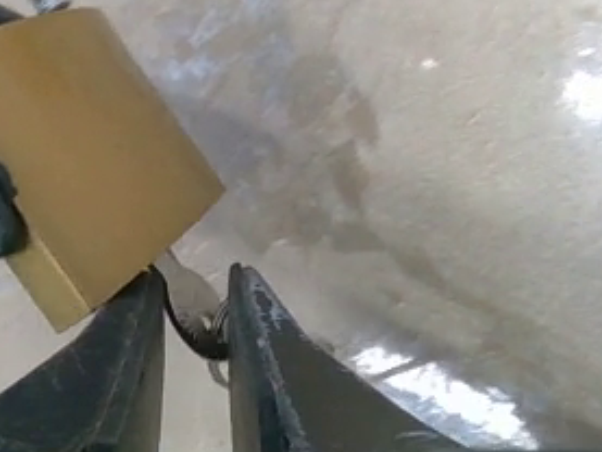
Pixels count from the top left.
Is it more than 5 inches from the camera to the spot at pixel x=470, y=396?
Yes.
Please compute the straight-line distance between the spot at pixel x=557, y=40 and the spot at pixel x=470, y=396.
I'd say 2.7 inches.
3.7 inches — is the spot at pixel x=431, y=390 closer than that to the camera?
No.
Which is farther from the spot the photo was taken from, the spot at pixel x=492, y=311 or the spot at pixel x=298, y=333?
The farther one is the spot at pixel x=492, y=311.
I'd like to know the distance between the spot at pixel x=431, y=390 and the spot at pixel x=492, y=311.
Roughly 0.8 inches.
What is the distance between the camera and the spot at pixel x=557, y=40?
The spot at pixel x=557, y=40 sits about 6.5 inches away.
